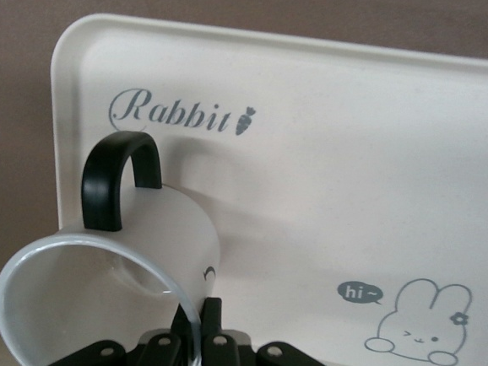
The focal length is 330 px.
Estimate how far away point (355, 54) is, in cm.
16.5
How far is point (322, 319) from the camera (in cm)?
22.1
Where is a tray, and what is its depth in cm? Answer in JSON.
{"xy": [333, 158], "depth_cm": 18.4}
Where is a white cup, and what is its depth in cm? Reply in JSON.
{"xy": [111, 277], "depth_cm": 21.4}
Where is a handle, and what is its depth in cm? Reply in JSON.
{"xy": [110, 154], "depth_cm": 13.4}
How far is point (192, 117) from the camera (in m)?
0.190
